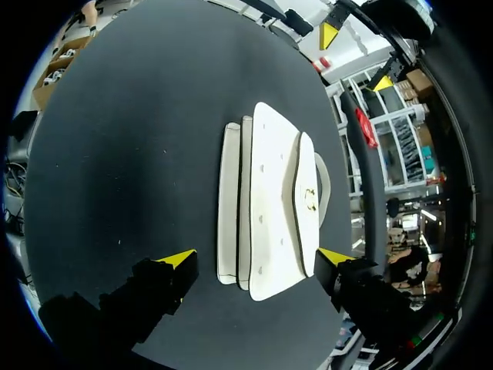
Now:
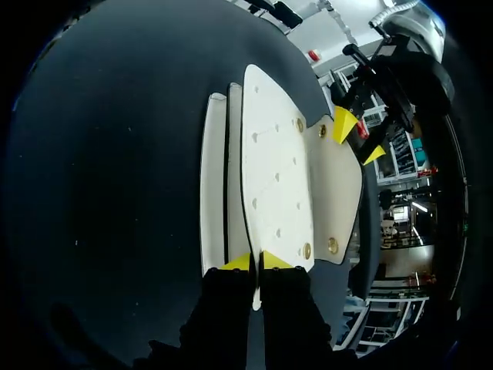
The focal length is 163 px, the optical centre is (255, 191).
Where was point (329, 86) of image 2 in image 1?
[339, 95]
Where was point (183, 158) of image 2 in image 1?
[208, 180]
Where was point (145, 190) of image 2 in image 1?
[179, 205]
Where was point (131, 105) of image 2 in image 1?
[163, 135]
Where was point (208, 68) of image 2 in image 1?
[224, 97]
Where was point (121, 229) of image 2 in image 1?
[159, 233]
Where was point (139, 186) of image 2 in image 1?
[174, 201]
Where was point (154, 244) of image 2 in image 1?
[185, 245]
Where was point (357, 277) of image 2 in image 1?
hidden
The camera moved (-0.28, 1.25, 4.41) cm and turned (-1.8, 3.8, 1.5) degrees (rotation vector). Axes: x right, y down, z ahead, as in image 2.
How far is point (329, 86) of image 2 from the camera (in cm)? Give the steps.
Match in image 1: (339, 95)
Lens distortion: too large to triangulate
Estimated depth ≈ 93.1 cm
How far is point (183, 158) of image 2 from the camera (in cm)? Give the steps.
Match in image 1: (208, 180)
Lens distortion: too large to triangulate
Estimated depth ≈ 13.3 cm
